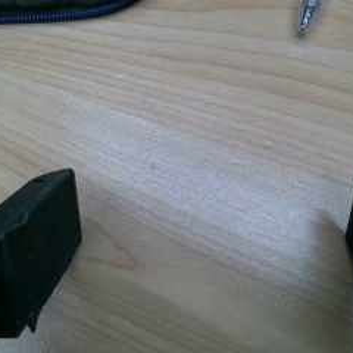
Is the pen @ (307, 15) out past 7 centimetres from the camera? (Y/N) Y
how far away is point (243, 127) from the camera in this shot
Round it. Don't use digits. Twelve centimetres
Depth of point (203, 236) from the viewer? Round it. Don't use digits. Ten centimetres
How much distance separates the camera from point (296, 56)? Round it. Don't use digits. Thirteen centimetres
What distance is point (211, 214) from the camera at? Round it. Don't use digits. Ten centimetres
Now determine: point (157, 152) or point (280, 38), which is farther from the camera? Point (280, 38)
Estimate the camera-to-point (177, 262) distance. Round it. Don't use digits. Ten centimetres
